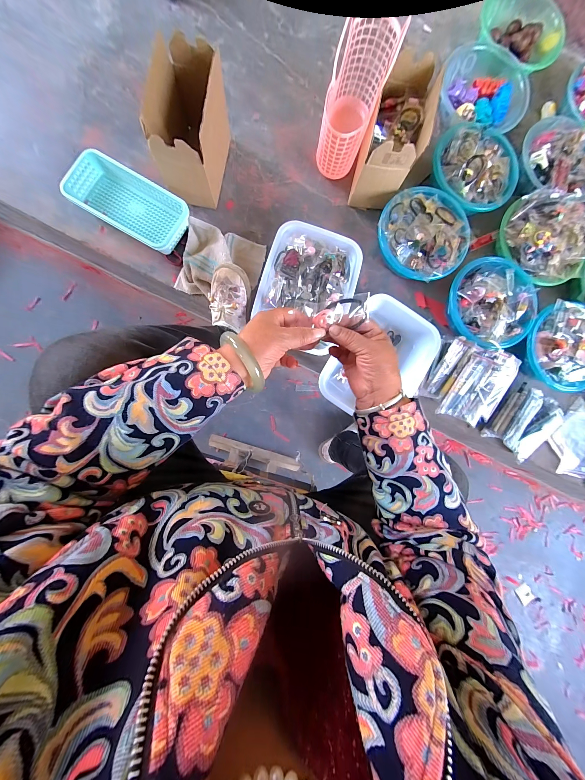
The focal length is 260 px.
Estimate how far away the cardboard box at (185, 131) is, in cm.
57.4
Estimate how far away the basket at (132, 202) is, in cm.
61.8
